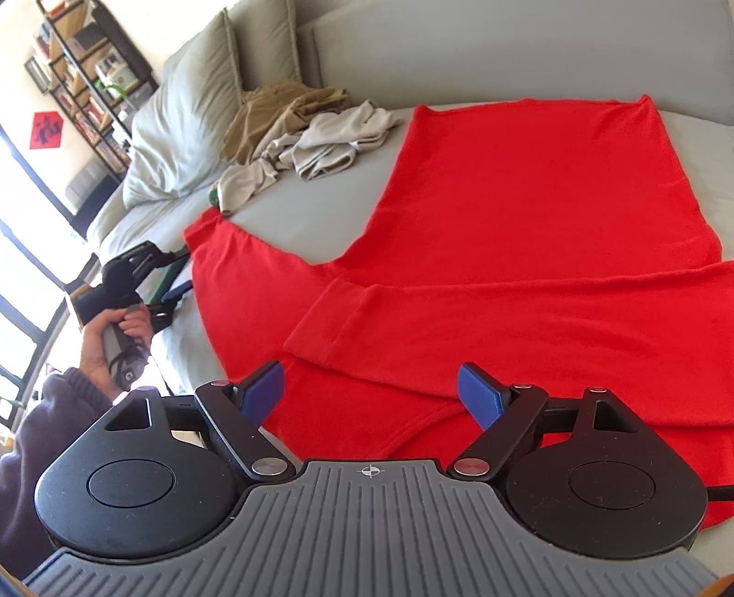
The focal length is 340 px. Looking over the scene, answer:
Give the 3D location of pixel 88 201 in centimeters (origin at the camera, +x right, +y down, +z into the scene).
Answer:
(-229.6, -71.4, 195.1)

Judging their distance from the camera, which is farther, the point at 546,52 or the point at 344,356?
the point at 546,52

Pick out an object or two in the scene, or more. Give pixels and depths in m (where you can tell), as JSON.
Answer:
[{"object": "grey sofa seat", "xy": [321, 206], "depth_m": 0.454}, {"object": "bookshelf", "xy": [87, 73]}]

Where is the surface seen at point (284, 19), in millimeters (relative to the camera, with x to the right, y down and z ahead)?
(-216, -640, 600)

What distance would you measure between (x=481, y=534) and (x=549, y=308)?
0.22 metres

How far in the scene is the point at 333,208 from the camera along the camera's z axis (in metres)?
0.44

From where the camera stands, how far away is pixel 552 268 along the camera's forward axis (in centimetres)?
25.2

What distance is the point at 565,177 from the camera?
0.31 meters

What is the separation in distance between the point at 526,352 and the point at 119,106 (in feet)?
6.65

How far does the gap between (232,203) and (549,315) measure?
56.4 centimetres

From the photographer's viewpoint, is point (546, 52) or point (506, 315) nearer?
point (506, 315)

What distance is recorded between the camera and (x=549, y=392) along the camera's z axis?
0.605ft

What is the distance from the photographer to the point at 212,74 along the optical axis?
642 millimetres

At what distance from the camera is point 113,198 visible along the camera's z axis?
1172 mm

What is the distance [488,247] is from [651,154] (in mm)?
244

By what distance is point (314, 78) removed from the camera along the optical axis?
71.3cm

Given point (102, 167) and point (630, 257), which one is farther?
point (102, 167)

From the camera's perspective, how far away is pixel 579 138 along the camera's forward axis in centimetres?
33.6
